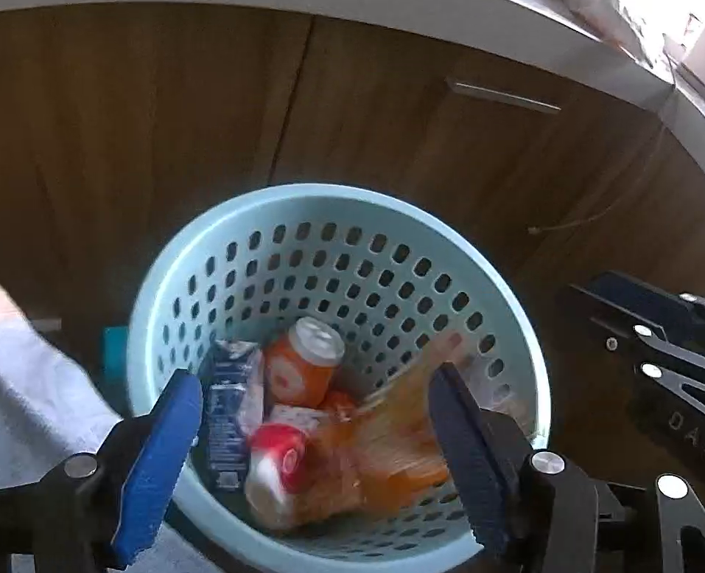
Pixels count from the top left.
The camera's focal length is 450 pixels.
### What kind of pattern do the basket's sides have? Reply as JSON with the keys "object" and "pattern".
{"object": "basket", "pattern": "rows of small rounded holes"}

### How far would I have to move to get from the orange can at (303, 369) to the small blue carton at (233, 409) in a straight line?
84 mm.

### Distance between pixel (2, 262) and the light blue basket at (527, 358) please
479 mm.

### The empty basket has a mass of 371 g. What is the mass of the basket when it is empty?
371 g

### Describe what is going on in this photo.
A gripper with two padded fingers is held over a pale blue plastic basket that holds drink containers and other packaging. The basket stands in front of dark wooden cabinets, and part of another black mechanical arm shows at the right.

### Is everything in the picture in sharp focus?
No, some of the items in the basket are blurred, apparently by motion.

